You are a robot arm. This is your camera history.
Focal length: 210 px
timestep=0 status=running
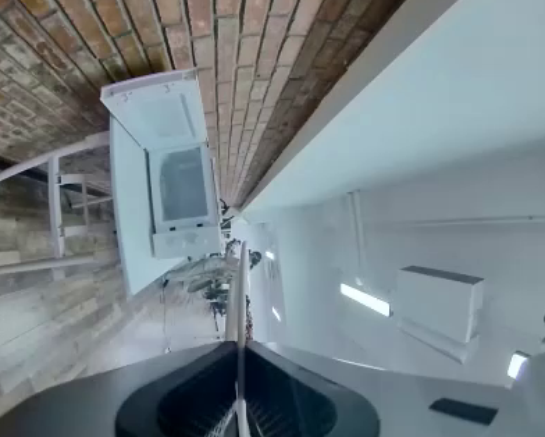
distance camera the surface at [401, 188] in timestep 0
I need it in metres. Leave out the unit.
2.26
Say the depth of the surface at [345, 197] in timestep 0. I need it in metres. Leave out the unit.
3.13
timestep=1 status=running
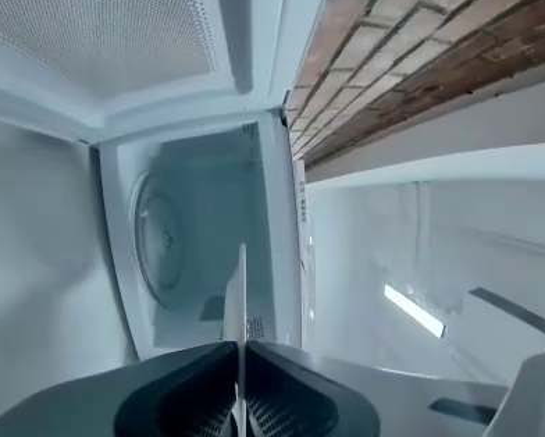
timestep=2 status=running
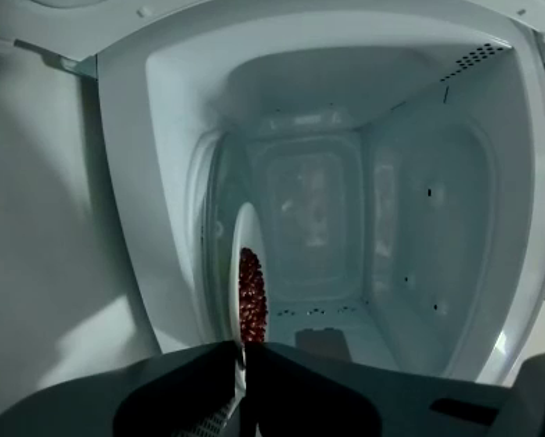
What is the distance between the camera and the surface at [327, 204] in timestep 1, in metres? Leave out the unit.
3.40
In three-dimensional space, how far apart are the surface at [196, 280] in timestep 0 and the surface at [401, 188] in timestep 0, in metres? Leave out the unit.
2.95
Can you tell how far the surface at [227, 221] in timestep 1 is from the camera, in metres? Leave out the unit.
0.48
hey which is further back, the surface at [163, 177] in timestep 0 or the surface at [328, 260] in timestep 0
surface at [328, 260] in timestep 0
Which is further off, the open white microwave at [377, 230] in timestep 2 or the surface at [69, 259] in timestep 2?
open white microwave at [377, 230] in timestep 2
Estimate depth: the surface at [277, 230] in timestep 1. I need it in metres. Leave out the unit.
0.24
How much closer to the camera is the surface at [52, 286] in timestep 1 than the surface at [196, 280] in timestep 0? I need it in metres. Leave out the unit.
2.79
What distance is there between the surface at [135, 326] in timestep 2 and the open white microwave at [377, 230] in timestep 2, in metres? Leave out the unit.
0.32
